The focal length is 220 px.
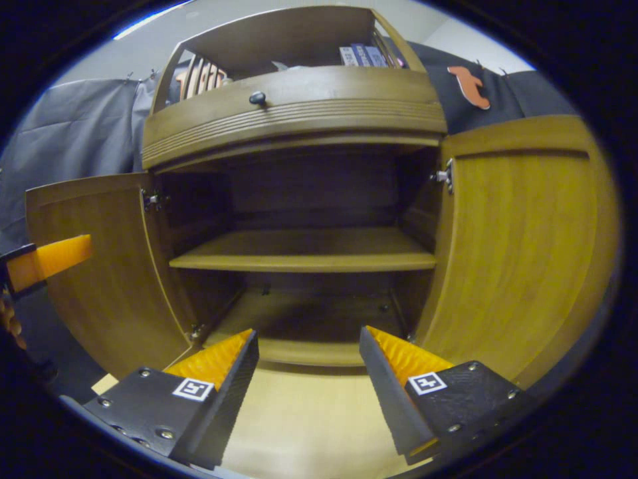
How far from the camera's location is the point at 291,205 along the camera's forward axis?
0.638 meters

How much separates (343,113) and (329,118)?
0.022 m

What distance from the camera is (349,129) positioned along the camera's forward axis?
25.9cm

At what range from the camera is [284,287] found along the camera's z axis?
0.752m

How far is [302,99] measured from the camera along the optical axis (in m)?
0.251

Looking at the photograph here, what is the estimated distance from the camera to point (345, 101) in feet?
0.808

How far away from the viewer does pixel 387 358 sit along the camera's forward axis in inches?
4.03

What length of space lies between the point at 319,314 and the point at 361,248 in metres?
0.320

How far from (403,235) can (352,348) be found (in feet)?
1.089

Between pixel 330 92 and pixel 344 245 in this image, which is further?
pixel 344 245

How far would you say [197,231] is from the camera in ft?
1.586

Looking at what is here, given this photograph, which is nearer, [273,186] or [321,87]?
[321,87]

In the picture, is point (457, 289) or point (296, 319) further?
point (296, 319)

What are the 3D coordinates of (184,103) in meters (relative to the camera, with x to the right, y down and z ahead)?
(-0.244, -0.294, 0.260)

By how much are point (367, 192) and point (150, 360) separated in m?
0.752

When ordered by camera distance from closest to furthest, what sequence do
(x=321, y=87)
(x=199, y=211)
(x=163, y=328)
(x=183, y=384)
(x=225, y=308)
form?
(x=183, y=384)
(x=321, y=87)
(x=163, y=328)
(x=199, y=211)
(x=225, y=308)

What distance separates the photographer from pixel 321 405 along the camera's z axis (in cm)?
36.0

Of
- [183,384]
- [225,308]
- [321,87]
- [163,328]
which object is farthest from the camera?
[225,308]

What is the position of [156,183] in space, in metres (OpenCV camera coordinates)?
(-0.327, -0.132, 0.329)

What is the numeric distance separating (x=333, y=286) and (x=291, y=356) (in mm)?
351

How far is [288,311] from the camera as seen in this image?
2.086 feet

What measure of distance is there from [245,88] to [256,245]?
0.365 meters

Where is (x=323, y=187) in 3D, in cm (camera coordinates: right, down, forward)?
(1.4, -17.5, 61.6)
